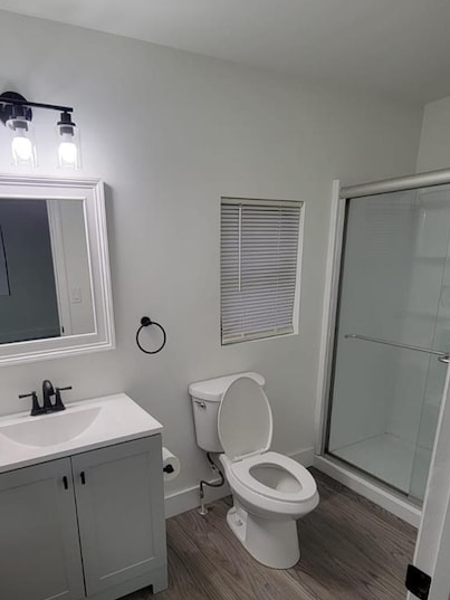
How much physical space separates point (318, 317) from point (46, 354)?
1.75 metres

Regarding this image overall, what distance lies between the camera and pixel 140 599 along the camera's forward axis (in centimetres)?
154

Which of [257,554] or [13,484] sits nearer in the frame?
[13,484]

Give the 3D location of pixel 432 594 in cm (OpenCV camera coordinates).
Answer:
(36, 52, 64)

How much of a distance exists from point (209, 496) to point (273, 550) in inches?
22.9

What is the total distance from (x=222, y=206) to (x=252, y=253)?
1.06 ft

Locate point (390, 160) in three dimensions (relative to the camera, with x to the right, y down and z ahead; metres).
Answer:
(1.04, -0.85, 2.80)

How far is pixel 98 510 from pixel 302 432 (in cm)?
166

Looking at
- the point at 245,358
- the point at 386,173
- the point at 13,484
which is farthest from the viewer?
the point at 386,173

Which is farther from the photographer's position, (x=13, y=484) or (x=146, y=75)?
(x=146, y=75)

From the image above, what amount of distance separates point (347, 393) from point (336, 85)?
190 centimetres

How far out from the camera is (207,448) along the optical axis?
2115mm

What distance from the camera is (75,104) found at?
67.7 inches

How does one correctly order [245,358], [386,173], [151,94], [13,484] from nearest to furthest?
1. [13,484]
2. [151,94]
3. [245,358]
4. [386,173]

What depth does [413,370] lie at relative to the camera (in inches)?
109

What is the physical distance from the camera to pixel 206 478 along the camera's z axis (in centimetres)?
223

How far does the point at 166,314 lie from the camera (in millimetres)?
2017

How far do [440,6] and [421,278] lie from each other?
1.43 m

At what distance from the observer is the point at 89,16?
166 centimetres

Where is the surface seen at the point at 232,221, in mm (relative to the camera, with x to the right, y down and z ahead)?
(29, -403, 2248)

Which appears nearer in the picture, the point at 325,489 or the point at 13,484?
the point at 13,484

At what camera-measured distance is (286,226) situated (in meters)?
2.48

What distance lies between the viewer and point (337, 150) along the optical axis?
8.40 ft
